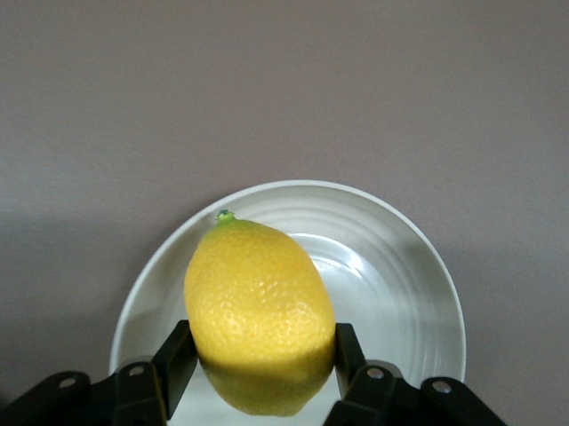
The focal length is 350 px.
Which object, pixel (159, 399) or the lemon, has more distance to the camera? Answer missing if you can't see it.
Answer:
The lemon.
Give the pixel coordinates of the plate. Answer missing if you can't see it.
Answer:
(400, 275)
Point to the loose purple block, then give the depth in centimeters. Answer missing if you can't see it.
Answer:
missing
